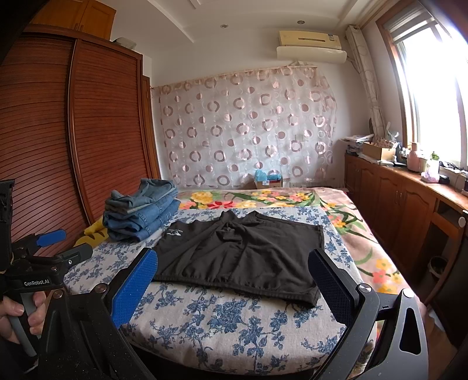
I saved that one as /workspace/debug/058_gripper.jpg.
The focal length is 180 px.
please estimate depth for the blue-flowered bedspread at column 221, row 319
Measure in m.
0.203
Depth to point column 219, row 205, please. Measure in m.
1.265
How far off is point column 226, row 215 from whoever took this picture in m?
0.482
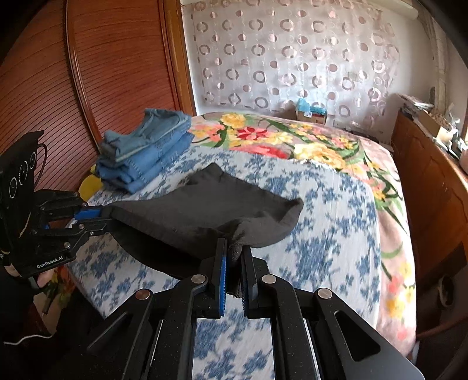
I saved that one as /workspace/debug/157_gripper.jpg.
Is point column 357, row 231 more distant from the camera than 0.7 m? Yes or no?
No
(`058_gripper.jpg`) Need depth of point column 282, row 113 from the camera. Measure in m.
1.884
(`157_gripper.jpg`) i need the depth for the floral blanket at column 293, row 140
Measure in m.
1.055
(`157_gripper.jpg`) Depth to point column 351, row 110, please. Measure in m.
1.423
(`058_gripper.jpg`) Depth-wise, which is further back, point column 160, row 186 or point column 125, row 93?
point column 125, row 93
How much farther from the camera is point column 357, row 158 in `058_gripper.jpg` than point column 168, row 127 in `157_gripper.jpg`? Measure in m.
1.143
